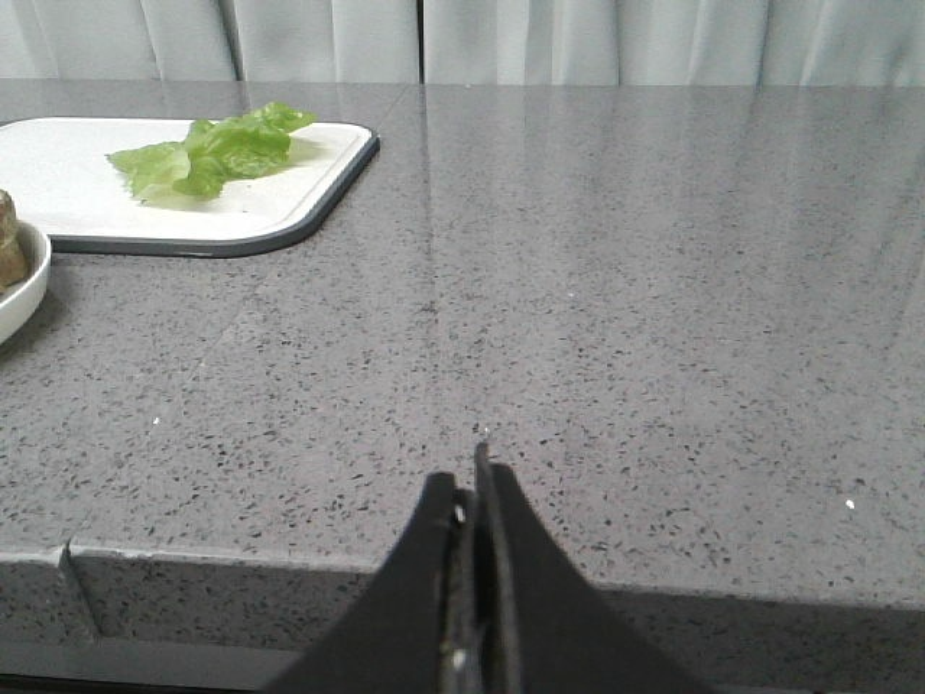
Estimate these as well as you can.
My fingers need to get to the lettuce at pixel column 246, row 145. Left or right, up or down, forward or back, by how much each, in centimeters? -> left by 14.5, then up by 2.0, then forward by 38.4
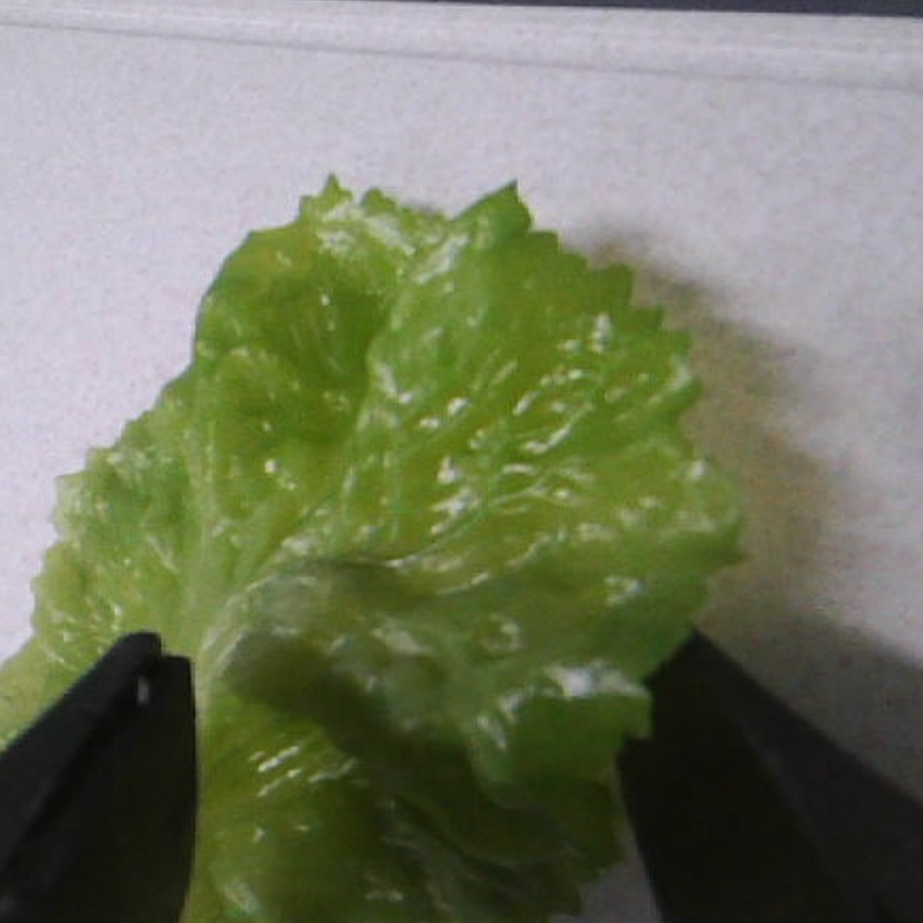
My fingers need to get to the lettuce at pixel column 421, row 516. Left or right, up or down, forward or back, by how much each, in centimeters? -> right by 0.2, then up by 1.5, then forward by 1.5
